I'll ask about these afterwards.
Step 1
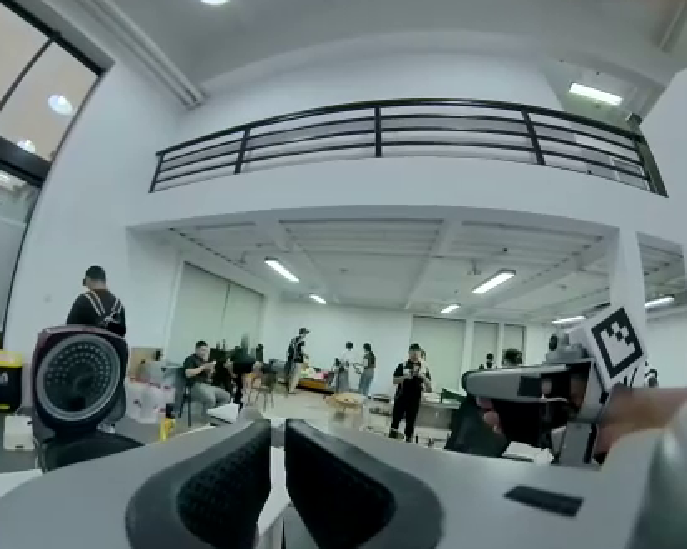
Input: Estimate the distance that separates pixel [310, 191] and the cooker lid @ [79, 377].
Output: 2.04 metres
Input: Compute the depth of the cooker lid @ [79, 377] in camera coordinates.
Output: 0.35 metres
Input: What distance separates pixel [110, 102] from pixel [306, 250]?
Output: 3.56 metres
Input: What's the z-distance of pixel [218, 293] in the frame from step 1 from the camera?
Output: 4.63 metres
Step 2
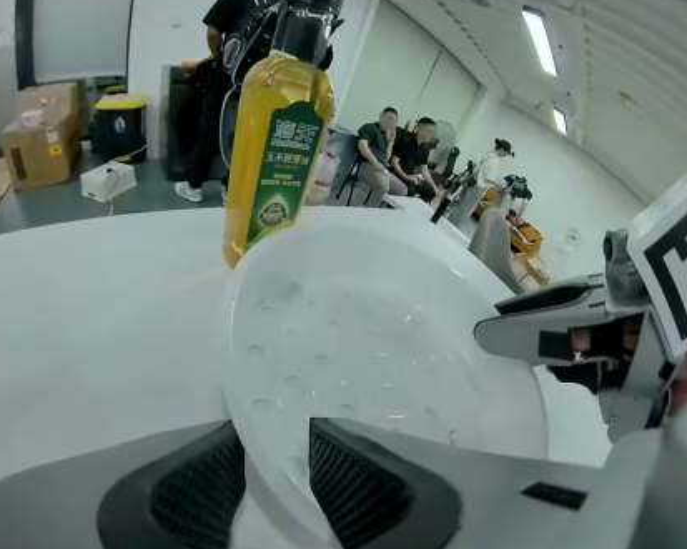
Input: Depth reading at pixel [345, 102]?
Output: 2.92 metres
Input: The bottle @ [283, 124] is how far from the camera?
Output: 0.13 metres
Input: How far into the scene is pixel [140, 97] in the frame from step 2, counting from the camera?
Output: 1.44 metres
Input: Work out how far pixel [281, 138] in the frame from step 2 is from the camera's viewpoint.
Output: 0.13 metres
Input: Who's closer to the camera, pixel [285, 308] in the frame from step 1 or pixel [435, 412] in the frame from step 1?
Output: Pixel [435, 412] in the frame from step 1
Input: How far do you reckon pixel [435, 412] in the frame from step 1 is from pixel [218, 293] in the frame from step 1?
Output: 4.67 metres
